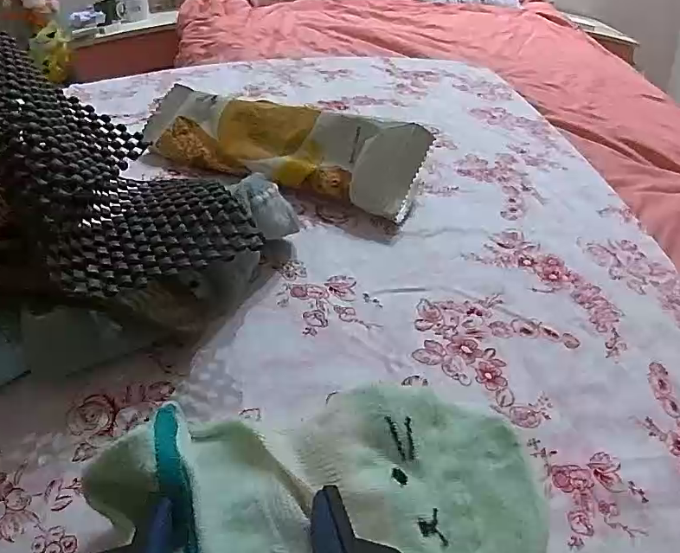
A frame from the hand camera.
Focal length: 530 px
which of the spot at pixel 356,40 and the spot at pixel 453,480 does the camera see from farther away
Farther: the spot at pixel 356,40
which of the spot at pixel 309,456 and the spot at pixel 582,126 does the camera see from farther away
Farther: the spot at pixel 582,126
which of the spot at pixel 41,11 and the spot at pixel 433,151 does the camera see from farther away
Farther: the spot at pixel 41,11
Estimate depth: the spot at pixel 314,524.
Its depth is about 10.5 cm.
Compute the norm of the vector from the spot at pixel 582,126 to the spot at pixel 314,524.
Roughly 112.8 cm.
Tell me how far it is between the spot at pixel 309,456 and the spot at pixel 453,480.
Around 3.8 cm, point to point.
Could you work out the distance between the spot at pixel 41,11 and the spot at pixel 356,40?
My estimate is 128.2 cm.
